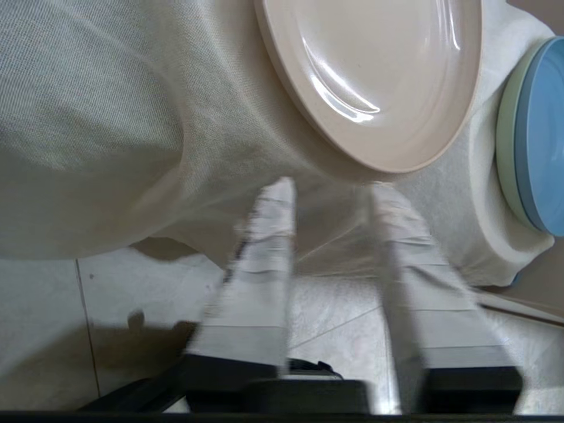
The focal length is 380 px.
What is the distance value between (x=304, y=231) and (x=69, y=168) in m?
0.15

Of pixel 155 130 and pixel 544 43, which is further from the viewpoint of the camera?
pixel 544 43

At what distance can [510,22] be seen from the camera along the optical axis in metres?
0.34

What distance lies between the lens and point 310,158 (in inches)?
8.01

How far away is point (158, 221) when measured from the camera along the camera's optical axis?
23.3 cm

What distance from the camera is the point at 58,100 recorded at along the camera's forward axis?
16.0 centimetres

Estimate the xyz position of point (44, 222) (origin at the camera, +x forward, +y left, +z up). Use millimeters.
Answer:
(233, 142, -7)

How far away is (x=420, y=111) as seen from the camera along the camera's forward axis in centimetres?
25.6

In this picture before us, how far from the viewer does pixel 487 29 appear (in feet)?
1.07

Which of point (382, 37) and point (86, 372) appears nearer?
point (382, 37)

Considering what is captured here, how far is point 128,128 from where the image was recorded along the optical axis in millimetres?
178

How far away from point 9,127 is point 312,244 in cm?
19.5

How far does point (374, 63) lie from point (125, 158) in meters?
0.15

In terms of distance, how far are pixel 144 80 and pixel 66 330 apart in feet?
1.76

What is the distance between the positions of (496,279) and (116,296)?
552mm

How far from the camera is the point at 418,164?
0.775 feet

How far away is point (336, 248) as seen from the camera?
1.010 ft

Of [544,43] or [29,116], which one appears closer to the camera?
[29,116]

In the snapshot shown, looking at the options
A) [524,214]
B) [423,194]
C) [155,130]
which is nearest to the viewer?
[155,130]

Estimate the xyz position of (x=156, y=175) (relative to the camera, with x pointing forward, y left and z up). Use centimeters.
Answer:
(20.0, 6.4, 1.9)

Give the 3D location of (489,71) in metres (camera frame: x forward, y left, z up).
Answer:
(0.300, -0.167, 0.113)

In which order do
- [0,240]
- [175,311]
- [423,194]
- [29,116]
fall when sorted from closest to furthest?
[29,116]
[0,240]
[423,194]
[175,311]

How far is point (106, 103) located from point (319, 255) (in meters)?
0.20
